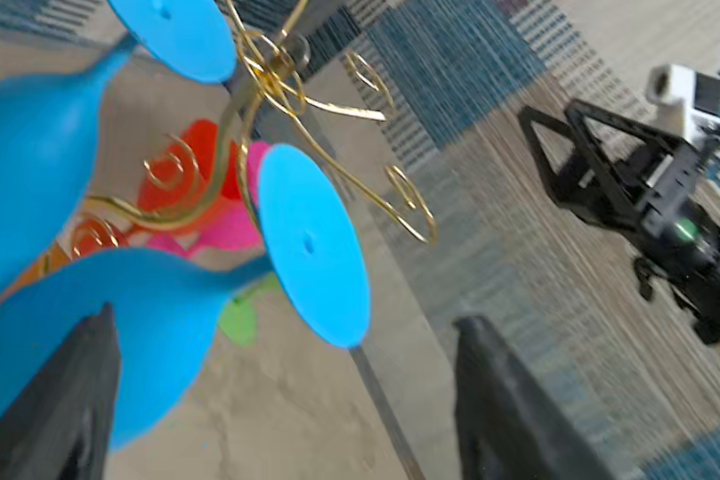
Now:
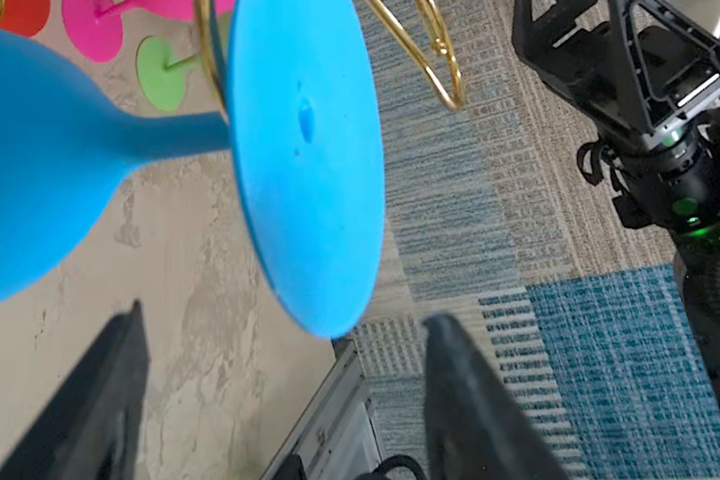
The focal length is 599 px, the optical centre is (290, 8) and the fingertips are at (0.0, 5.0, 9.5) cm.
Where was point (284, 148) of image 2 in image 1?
[299, 257]
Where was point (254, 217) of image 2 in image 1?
[295, 305]
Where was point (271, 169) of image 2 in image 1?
[294, 269]
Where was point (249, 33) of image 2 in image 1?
[268, 200]
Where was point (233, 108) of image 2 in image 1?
[267, 241]
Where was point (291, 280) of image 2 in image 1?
[318, 321]
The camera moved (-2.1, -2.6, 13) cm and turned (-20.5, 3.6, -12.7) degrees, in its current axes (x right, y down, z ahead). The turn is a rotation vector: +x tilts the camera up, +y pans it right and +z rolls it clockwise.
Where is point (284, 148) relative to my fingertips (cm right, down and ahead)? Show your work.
Same point in image 1: (299, 257)
Lens distortion: small, but non-square pixels can throw off triangulation
Depth by eye ~ 10.3 cm
Right of the camera = (x - centre x) * depth / focal length = (284 - 290) * 10.3 / 599 = -0.1 cm
Down from the camera = (y - centre y) * depth / focal length = (148 - 8) * 10.3 / 599 = 2.4 cm
Offset = (right, down, depth) - fingertips = (-0.1, 2.4, 10.3) - (0.0, 5.0, 9.5) = (-0.1, -2.6, 0.8) cm
Between the fingers? no
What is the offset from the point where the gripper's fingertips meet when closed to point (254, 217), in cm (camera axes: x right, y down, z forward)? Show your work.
Same point in image 1: (295, 305)
Lens distortion: small, but non-square pixels can throw off triangulation
Depth by eye ~ 9.1 cm
Right of the camera ~ -0.6 cm
Down from the camera ~ 3.0 cm
Offset = (right, down, depth) - fingertips = (-0.6, 3.0, 9.1) - (0.0, 5.0, 9.5) = (-0.6, -2.0, -0.4) cm
Between the fingers? no
